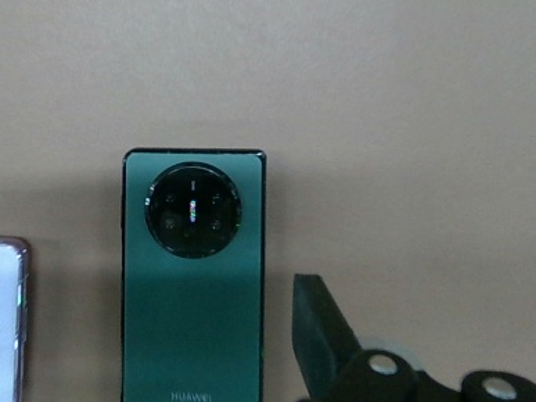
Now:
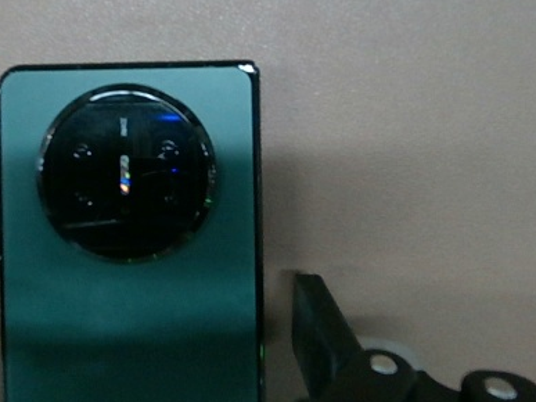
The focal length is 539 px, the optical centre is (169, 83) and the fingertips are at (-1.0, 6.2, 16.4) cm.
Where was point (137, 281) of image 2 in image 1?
[196, 265]
